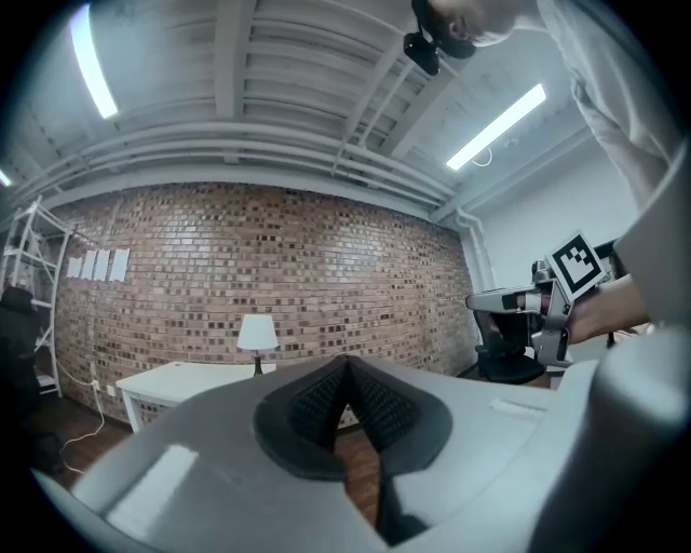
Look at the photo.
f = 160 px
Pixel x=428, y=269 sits 6.6 feet from the camera.
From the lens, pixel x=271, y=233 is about 4.4 feet away.
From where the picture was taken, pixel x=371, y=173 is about 5.2 feet away.
